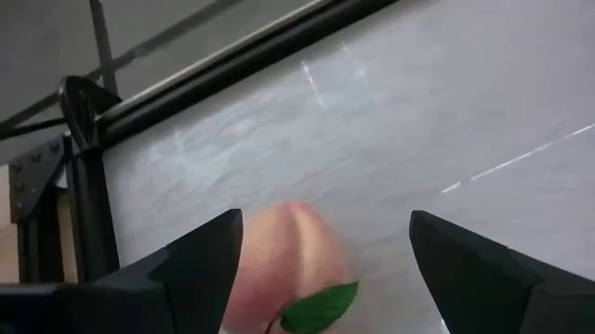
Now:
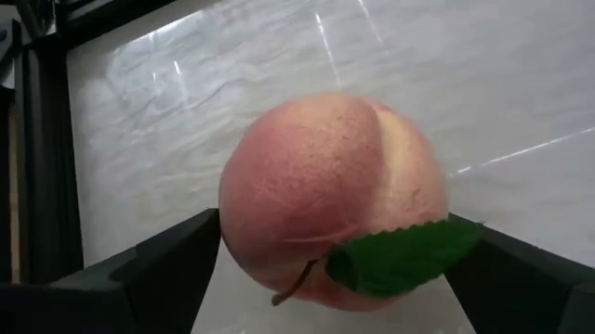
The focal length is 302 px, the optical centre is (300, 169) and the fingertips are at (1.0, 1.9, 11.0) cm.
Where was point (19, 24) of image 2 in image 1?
[69, 138]
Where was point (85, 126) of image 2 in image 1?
[121, 213]
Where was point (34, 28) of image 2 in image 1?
[82, 141]
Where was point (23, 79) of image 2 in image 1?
[74, 180]
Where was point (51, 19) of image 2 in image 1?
[94, 133]
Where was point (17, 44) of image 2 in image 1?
[68, 153]
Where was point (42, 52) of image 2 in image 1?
[86, 158]
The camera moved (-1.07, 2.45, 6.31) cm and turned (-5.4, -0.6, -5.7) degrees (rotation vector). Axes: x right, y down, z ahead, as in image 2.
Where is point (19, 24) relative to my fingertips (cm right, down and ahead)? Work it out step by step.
In image 1: (69, 138)
Lens distortion: small
Without the rotation = (69, 138) rotated by (5.4, 0.6, 5.7) degrees = (76, 86)
Disparity in y = 86 - 24 = 62 px
Pixels from centre = 86 - 169 = -83 px
Depth = (focal length × move down - pixels from centre × move ahead) / disparity = (302 × 2.45 - (-83) × 6.31) / 62 = (739.9 - (-523.73)) / 62 = 1263.63 / 62 = 20.4 cm
Right of the camera ≈ -19.2 cm
Down from the camera ≈ -9.9 cm
From the fingertips = (right, down, depth) - fingertips = (-19.2, -9.9, 20.4) - (1.0, 1.9, 11.0) = (-20.2, -11.8, 9.4) cm
Is that point where the fingertips would close? no
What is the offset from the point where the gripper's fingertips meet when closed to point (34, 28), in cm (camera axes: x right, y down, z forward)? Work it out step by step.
In image 1: (82, 141)
Lens distortion: small
Without the rotation = (82, 141) rotated by (5.4, 0.6, 5.7) degrees = (88, 91)
Disparity in y = 91 - 28 = 63 px
Pixels from centre = 91 - 169 = -78 px
Depth = (focal length × move down - pixels from centre × move ahead) / disparity = (302 × 2.45 - (-78) × 6.31) / 63 = (739.9 - (-492.18)) / 63 = 1232.08 / 63 = 19.6 cm
Right of the camera ≈ -17.4 cm
Down from the camera ≈ -9.3 cm
From the fingertips = (right, down, depth) - fingertips = (-17.4, -9.3, 19.6) - (1.0, 1.9, 11.0) = (-18.4, -11.2, 8.6) cm
Is that point where the fingertips would close? no
